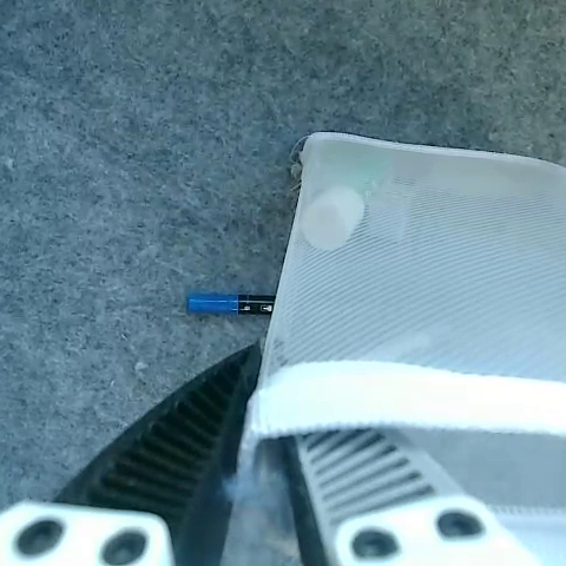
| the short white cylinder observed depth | 254 millimeters. |
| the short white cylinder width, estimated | 25 millimeters. |
